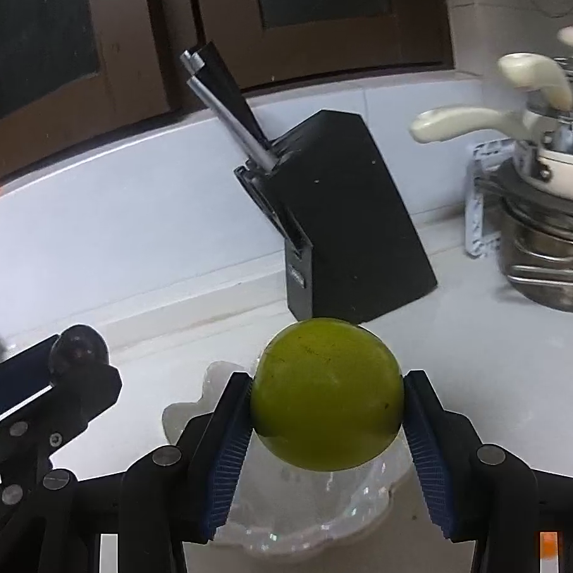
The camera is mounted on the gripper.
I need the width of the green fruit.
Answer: 4.3 cm
